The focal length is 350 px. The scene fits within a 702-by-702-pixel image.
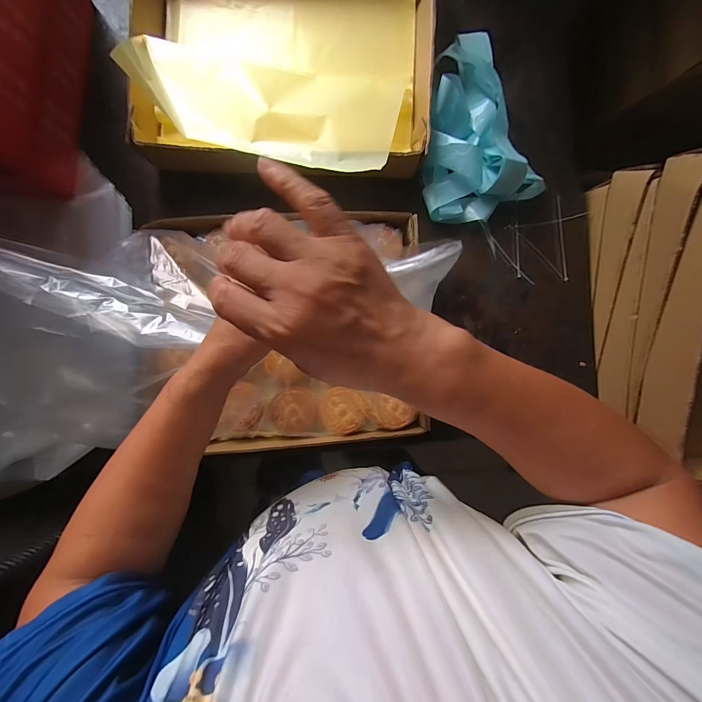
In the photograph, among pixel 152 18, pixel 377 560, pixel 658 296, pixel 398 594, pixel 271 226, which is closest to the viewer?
pixel 271 226

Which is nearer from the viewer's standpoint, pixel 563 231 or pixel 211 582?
pixel 211 582

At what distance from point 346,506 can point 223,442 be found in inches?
10.68

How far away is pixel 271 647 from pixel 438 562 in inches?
4.57

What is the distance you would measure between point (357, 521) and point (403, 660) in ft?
0.407

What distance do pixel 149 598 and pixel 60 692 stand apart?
0.080 m

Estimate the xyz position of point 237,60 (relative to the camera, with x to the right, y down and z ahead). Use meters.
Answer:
(-0.183, -0.467, 0.559)

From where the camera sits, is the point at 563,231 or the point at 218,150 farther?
the point at 563,231

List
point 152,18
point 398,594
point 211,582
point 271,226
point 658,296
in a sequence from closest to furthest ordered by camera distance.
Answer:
point 271,226, point 398,594, point 211,582, point 658,296, point 152,18

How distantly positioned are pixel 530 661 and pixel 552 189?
0.682 m

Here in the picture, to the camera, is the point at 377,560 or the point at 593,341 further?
the point at 593,341

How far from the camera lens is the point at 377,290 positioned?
20.2 centimetres

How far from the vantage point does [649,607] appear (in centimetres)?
17.5

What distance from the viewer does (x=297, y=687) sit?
0.186 metres

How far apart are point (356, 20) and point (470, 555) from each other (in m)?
0.810

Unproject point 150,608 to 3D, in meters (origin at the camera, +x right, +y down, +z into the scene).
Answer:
(-0.155, 0.199, 0.269)

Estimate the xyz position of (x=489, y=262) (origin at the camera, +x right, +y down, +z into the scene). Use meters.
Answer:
(0.239, -0.153, 0.602)

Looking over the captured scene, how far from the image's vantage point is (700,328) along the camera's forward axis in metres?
0.447

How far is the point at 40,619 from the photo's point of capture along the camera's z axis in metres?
0.236

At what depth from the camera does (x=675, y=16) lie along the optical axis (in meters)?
0.729

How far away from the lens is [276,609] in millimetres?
229

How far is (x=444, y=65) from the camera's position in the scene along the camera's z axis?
597 millimetres

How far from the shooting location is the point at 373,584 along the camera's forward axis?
23.1 centimetres
